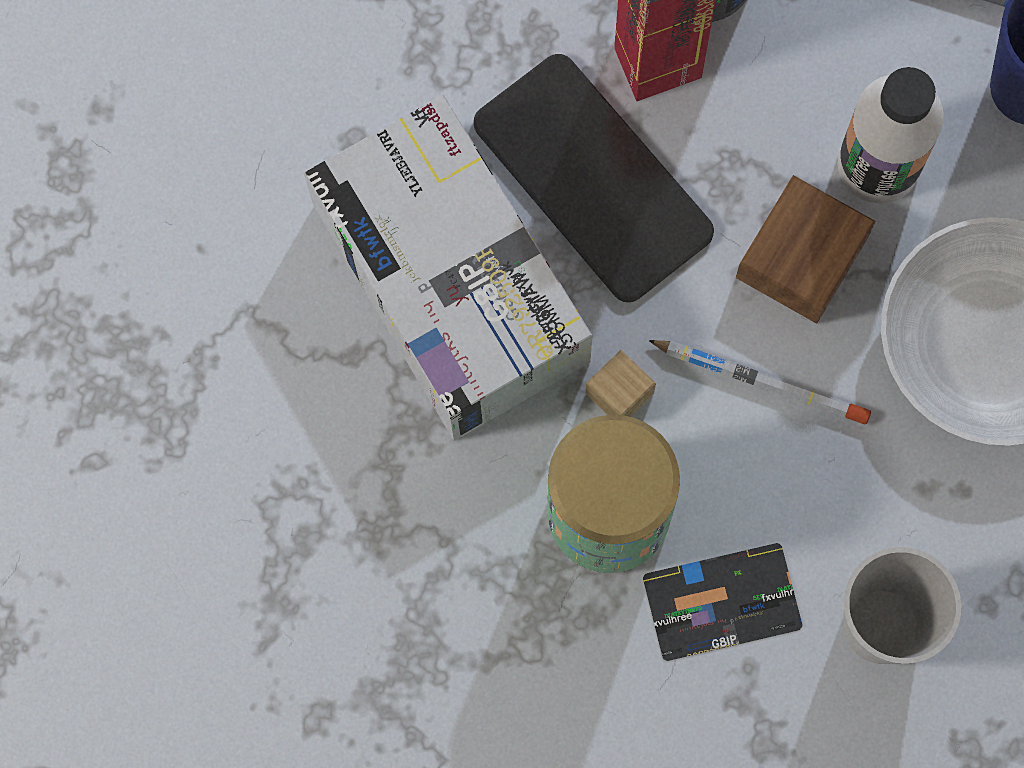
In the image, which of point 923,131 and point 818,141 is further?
point 818,141

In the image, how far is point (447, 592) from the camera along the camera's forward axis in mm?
1420

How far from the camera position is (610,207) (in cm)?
146.7

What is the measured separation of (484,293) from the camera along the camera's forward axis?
4.575 feet

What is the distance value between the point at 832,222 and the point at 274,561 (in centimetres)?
39.5

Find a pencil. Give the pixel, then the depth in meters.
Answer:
(764, 381), 1.439 meters

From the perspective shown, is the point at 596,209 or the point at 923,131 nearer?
the point at 923,131

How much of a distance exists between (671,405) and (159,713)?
0.359 m

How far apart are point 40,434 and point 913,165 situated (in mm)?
553

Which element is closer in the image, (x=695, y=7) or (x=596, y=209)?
(x=695, y=7)

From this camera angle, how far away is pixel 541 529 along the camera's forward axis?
1.428 metres

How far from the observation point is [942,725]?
139.7 cm

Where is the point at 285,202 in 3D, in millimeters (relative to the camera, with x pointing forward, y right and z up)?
(1479, -142, 113)

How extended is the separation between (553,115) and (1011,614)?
16.34 inches

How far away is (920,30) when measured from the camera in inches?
59.10

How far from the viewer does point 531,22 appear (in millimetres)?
1506

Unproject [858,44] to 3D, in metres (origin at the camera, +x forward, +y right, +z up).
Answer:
(1.499, 0.219, 0.215)

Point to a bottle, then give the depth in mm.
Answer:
(890, 136), 1379 mm

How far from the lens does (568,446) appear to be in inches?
52.27
